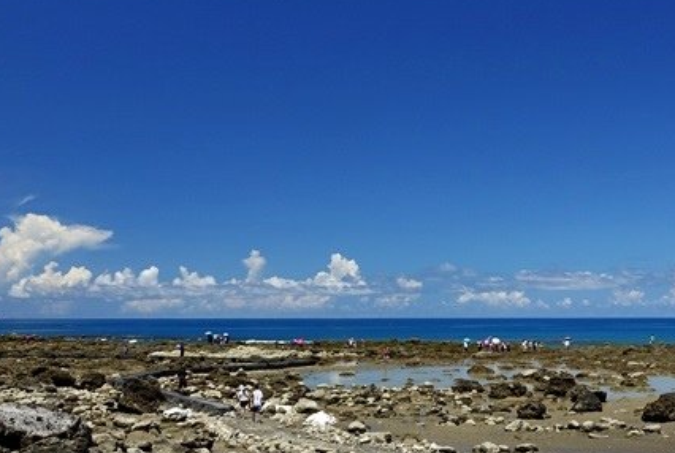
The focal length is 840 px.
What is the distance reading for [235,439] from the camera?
23.4m

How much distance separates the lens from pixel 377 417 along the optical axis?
2889 centimetres

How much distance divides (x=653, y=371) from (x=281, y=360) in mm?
23815

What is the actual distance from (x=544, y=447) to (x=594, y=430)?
11.2ft

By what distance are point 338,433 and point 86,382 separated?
17679 millimetres

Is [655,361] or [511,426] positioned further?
[655,361]

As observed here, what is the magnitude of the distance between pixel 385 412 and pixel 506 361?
3150cm

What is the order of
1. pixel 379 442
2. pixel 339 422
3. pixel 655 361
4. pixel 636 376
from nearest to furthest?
1. pixel 379 442
2. pixel 339 422
3. pixel 636 376
4. pixel 655 361

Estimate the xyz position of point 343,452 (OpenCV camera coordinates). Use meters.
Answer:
(0.19, 5.63, 21.19)

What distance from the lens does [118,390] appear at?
3476 cm

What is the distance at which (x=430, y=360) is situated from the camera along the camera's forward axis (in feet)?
199

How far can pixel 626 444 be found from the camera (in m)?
22.9

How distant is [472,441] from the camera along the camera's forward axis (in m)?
23.9

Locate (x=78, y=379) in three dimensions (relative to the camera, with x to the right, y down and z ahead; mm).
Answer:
(-11773, 7009, 40267)

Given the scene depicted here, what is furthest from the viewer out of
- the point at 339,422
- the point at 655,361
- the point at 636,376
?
the point at 655,361

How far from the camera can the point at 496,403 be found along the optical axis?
32.7 m

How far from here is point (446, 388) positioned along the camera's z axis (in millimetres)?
39242

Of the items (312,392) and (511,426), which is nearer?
(511,426)

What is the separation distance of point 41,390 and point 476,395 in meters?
17.9

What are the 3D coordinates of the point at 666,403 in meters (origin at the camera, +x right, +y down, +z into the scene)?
(11.04, 5.94, 27.27)

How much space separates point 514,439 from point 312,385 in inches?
762

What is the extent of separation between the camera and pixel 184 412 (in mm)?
28533
